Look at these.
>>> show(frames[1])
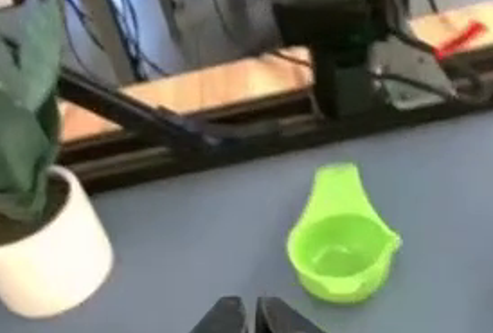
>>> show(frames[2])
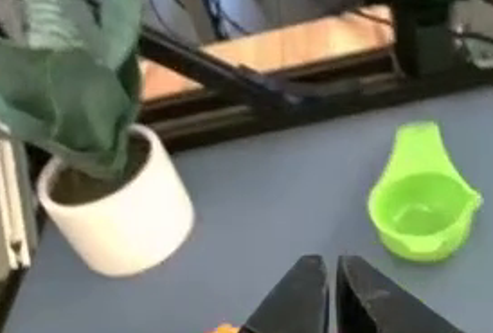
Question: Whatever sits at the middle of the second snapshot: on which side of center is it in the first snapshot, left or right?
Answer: left

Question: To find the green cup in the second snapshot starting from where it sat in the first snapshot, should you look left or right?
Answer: right

